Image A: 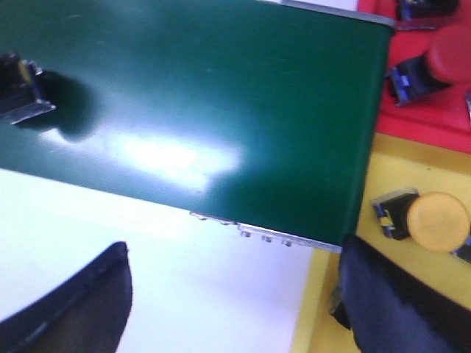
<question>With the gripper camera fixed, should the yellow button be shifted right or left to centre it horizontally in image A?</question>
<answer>left</answer>
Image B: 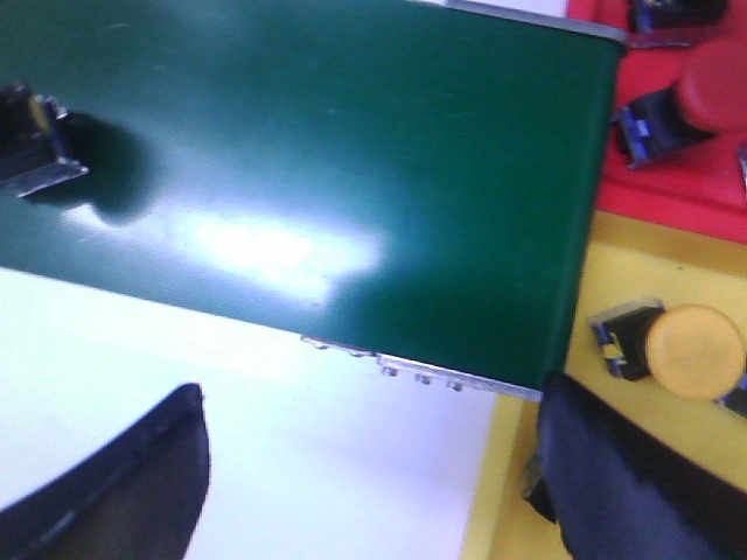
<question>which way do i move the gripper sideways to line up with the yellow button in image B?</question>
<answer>right</answer>
